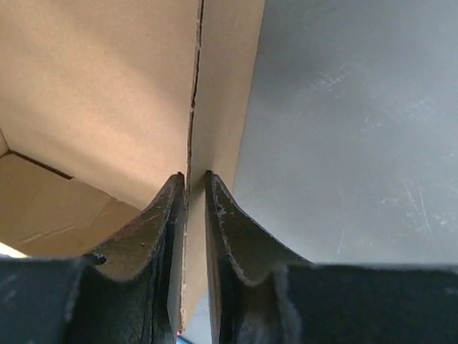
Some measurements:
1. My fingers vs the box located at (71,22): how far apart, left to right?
It comes to 61 millimeters left.
